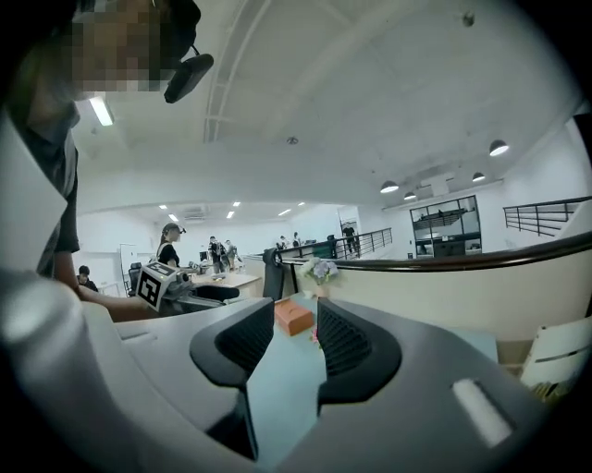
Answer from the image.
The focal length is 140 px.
Prompt: How far would I have to move to get from pixel column 327, row 250 to pixel column 243, row 131 in a straight line? Report lengths in meters. Answer in a sentence.
Response: They're about 3.61 meters apart.

Prompt: Pixel column 346, row 229: how much farther than pixel column 216, row 278? Report lengths in meters. Tell me briefly.
Response: Looks like 3.34 meters.

Prompt: In this picture, how far from the camera is pixel column 373, row 155? Report lengths in meters. Tell me briefly.
Response: About 3.56 meters from the camera.

Prompt: Looking at this photo, is pixel column 277, row 213 farther from the camera than pixel column 243, row 131?
Response: yes

Prompt: Which sits in front relative to the camera, pixel column 277, row 131 or pixel column 327, row 250? Answer in a sentence.
Response: That would be pixel column 277, row 131.

